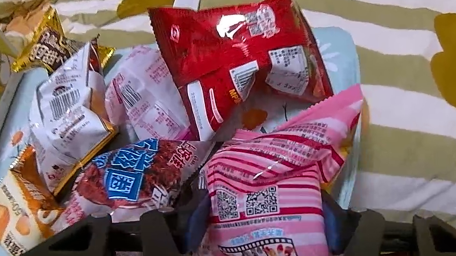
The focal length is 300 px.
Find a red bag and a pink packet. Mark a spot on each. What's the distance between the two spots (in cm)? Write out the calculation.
Red bag: at (221, 51), depth ≈ 20.5 cm
Pink packet: at (266, 220), depth ≈ 11.1 cm
Offset in the image plane ≈ 9.2 cm
Depth offset = 20.5 − 11.1 = 9.4 cm
Straight-line distance = √(offset in the image plane² + depth offset²) = √(9.2² + 9.4²) = 13.2 cm
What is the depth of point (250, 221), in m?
0.112
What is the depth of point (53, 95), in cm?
21.0
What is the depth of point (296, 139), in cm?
13.1
